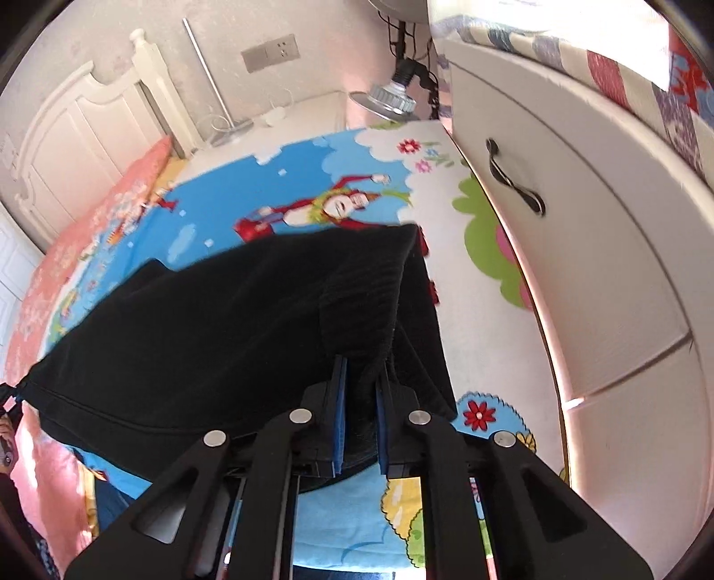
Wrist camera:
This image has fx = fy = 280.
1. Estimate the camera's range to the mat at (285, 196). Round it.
approx. 35 centimetres
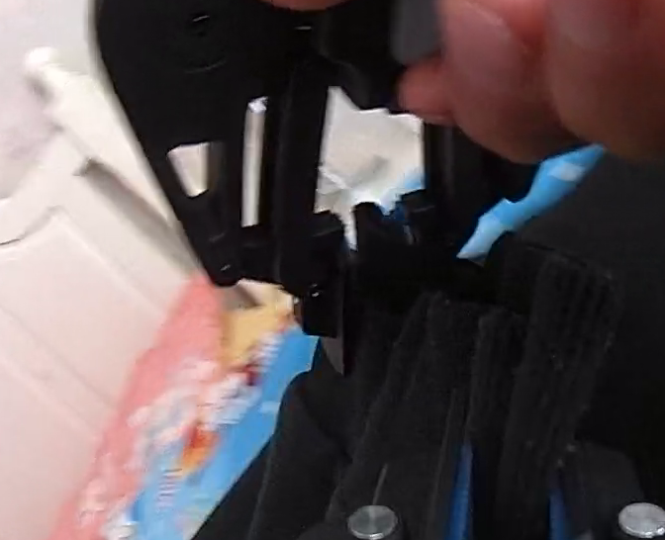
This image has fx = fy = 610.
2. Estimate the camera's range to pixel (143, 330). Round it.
approx. 107 centimetres
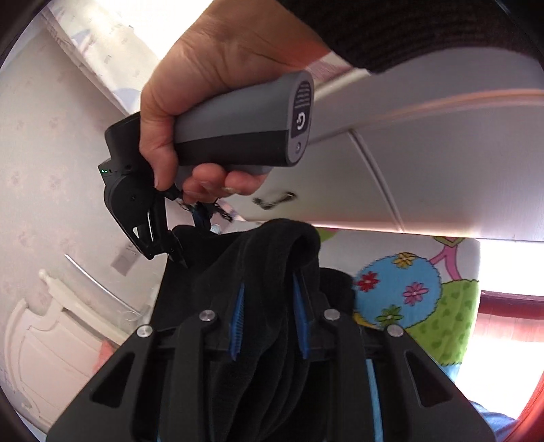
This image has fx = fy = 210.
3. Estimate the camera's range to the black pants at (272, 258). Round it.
approx. 13 centimetres
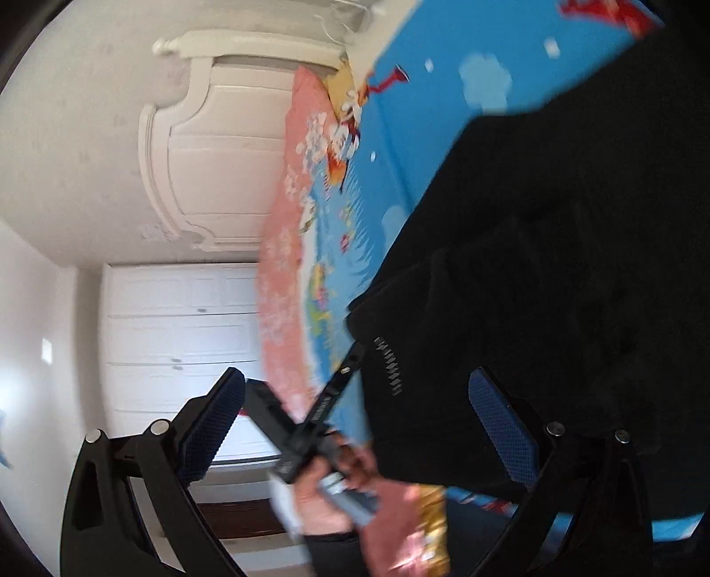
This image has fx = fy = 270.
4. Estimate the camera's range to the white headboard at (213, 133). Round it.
approx. 79 centimetres
